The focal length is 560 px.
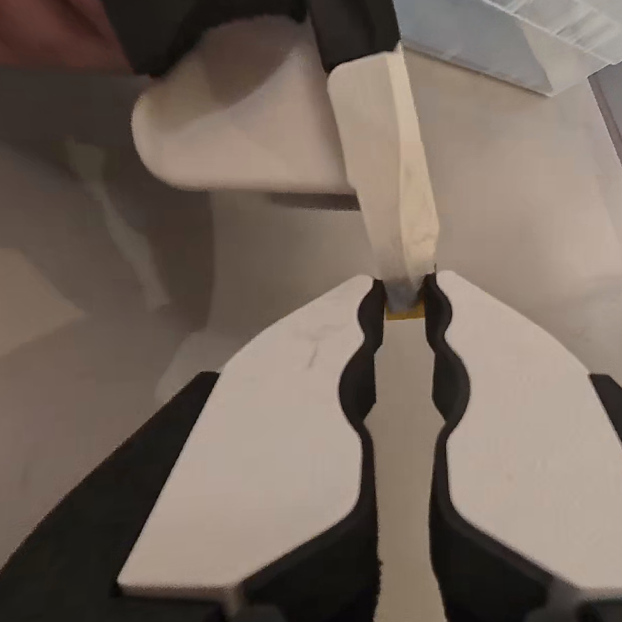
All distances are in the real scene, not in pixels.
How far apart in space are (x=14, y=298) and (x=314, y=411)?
0.385 ft

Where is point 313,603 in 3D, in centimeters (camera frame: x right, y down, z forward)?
(0.1, 3.7, 7.1)

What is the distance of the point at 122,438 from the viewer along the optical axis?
6.76 inches

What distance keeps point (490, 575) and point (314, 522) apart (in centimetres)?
2.3

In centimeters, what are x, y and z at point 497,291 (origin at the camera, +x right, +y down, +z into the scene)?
(10.5, -1.1, 29.5)

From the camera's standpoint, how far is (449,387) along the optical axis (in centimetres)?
9.6

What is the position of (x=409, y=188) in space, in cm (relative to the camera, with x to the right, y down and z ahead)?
(2.2, -2.6, 11.7)

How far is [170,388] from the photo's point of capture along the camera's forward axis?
184 millimetres

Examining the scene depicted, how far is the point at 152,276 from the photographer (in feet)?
0.64

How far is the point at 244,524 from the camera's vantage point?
7.1 centimetres

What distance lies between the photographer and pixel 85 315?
0.587 feet

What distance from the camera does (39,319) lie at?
172mm

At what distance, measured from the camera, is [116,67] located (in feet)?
0.52

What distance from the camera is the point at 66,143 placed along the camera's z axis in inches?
7.67
